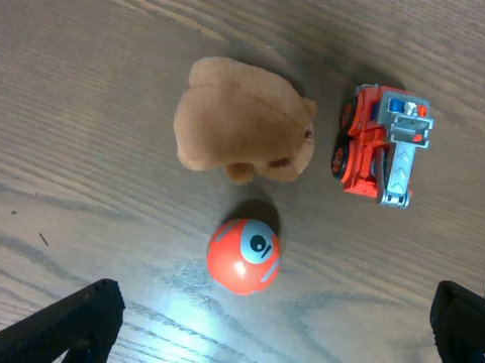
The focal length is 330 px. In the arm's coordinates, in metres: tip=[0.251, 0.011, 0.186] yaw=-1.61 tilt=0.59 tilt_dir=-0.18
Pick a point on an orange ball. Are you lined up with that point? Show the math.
Orange ball: pixel (245, 255)
Spot straight below the gripper: (251, 253)
Gap right in the picture ≈ -0.005 m
Gap up in the picture ≈ -0.001 m
Picture right, in the arm's axes = (cos(yaw), sin(yaw)) = (cos(-1.61), sin(-1.61)) = (-0.039, -0.999)
Picture up, in the arm's axes = (-sin(yaw), cos(yaw)) = (0.999, -0.039)
Move = gap right · picture right + gap up · picture up = -0.005 · (-0.039, -0.999) + (-0.001) · (0.999, -0.039) = (-0.001, 0.005) m
Target = tip + move = (0.251, 0.011) + (-0.001, 0.005) = (0.250, 0.016) m
Length of the move = √((-0.001)² + 0.005²) = 0.005 m
Lined up (within 0.02 m)? 0.005 < 0.02, so yes
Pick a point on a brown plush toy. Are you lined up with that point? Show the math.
Brown plush toy: pixel (245, 131)
Spot straight below the gripper: (251, 253)
Gap right in the picture ≈ -0.007 m
Gap up in the picture ≈ 0.082 m
Picture right, in the arm's axes = (cos(yaw), sin(yaw)) = (cos(-1.61), sin(-1.61)) = (-0.039, -0.999)
Picture up, in the arm's axes = (-sin(yaw), cos(yaw)) = (0.999, -0.039)
Move = gap right · picture right + gap up · picture up = -0.007 · (-0.039, -0.999) + 0.082 · (0.999, -0.039) = (0.082, 0.004) m
Target = tip + move = (0.251, 0.011) + (0.082, 0.004) = (0.333, 0.015) m
Length of the move = √(0.082² + 0.004²) = 0.082 m
Lined up (within 0.02 m)? 0.082 ≥ 0.02, so no
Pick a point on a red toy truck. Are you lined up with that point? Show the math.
Red toy truck: pixel (381, 144)
Spot straight below the gripper: (251, 253)
Gap right in the picture ≈ 0.093 m
Gap up in the picture ≈ 0.080 m
Picture right, in the arm's axes = (cos(yaw), sin(yaw)) = (cos(-1.61), sin(-1.61)) = (-0.039, -0.999)
Picture up, in the arm's axes = (-sin(yaw), cos(yaw)) = (0.999, -0.039)
Move = gap right · picture right + gap up · picture up = 0.093 · (-0.039, -0.999) + 0.080 · (0.999, -0.039) = (0.076, -0.096) m
Target = tip + move = (0.251, 0.011) + (0.076, -0.096) = (0.327, -0.085) m
Length of the move = √(0.076² + (-0.096)²) = 0.122 m
Lined up (within 0.02 m)? 0.122 ≥ 0.02, so no
